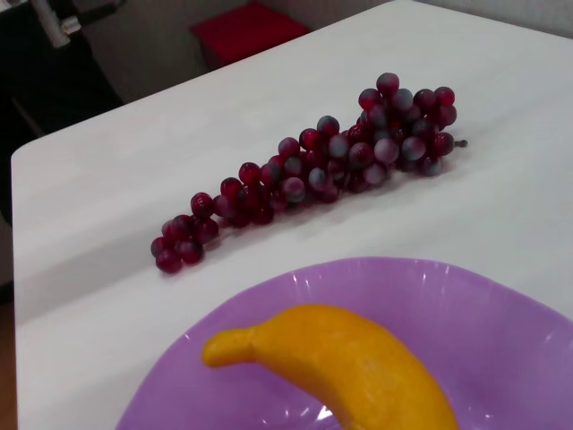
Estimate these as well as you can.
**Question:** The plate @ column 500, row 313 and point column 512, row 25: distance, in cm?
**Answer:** 47.7 cm

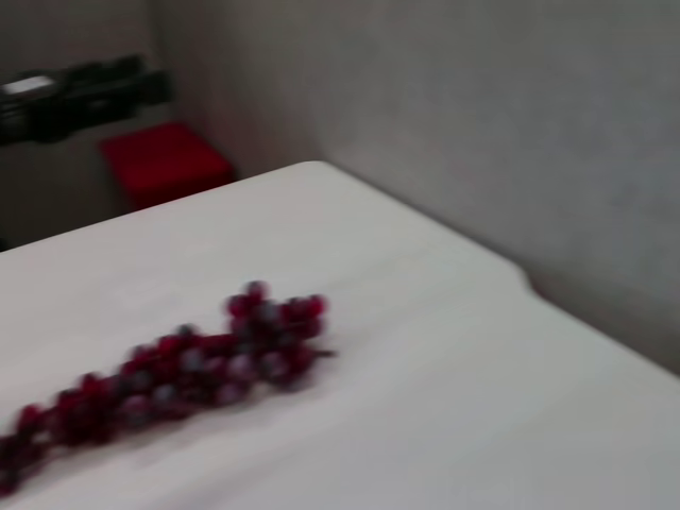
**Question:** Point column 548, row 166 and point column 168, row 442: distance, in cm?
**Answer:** 37.6 cm

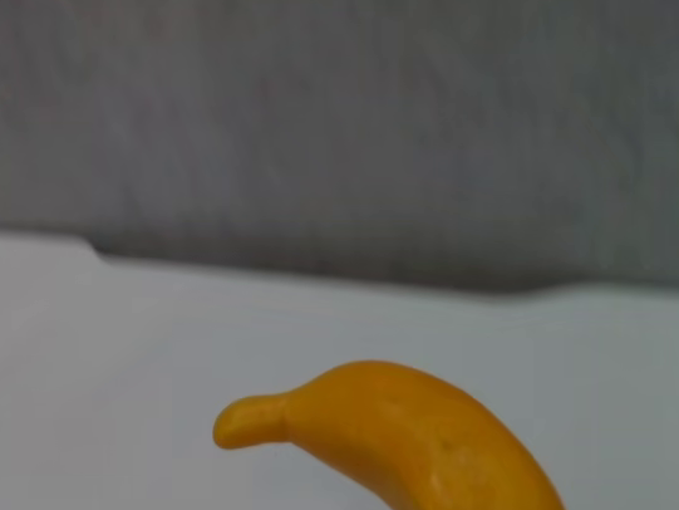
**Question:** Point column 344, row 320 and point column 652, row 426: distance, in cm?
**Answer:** 18.8 cm

